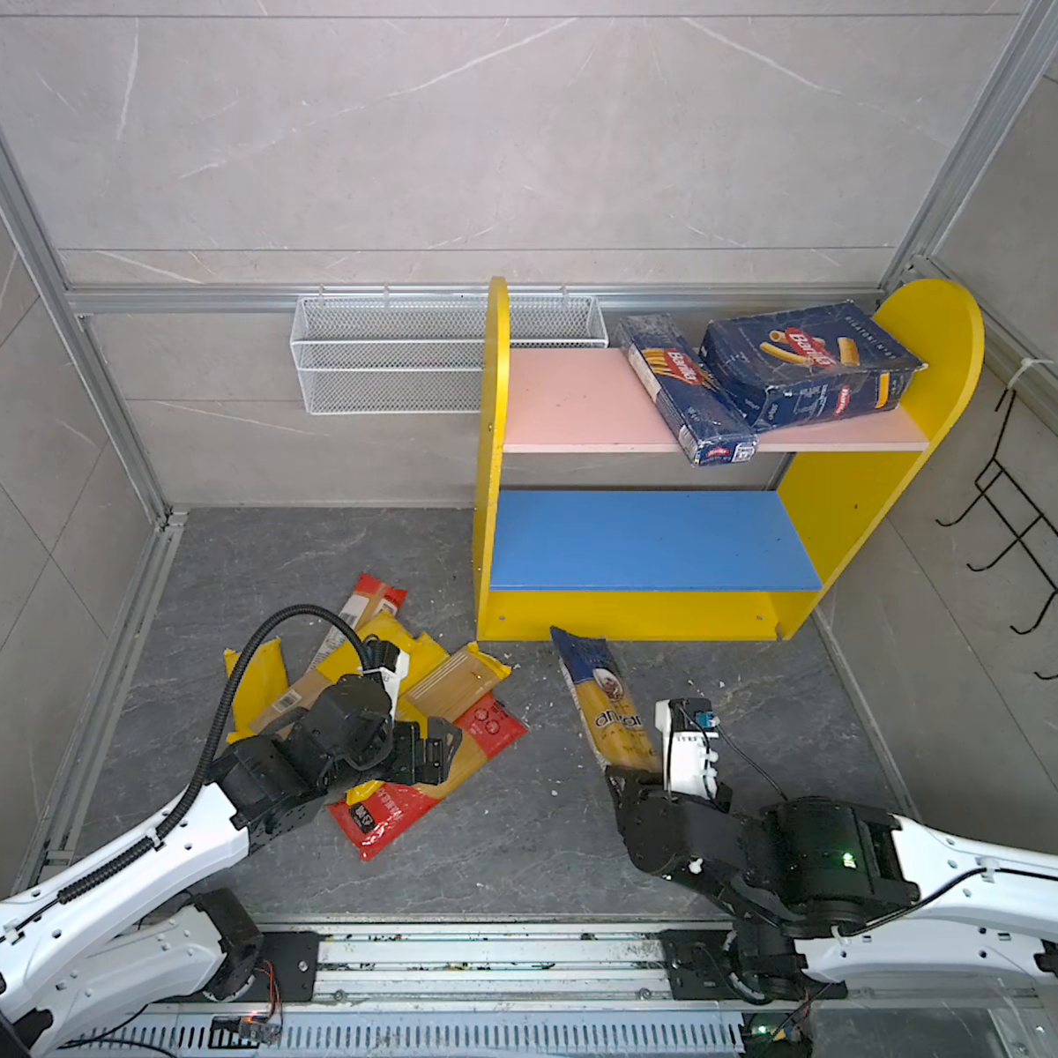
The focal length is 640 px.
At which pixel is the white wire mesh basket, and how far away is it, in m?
(396, 363), 0.898 m
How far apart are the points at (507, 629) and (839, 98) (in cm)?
80.6
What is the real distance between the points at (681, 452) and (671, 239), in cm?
36.2
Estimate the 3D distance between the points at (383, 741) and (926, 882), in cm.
44.9
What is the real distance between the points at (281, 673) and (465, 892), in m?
0.413
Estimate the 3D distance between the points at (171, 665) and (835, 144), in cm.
115.8
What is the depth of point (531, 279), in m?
0.928
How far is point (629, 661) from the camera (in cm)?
101.7
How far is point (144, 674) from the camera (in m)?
1.006
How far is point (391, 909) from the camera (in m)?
0.794
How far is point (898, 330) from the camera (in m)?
0.773
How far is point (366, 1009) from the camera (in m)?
0.727
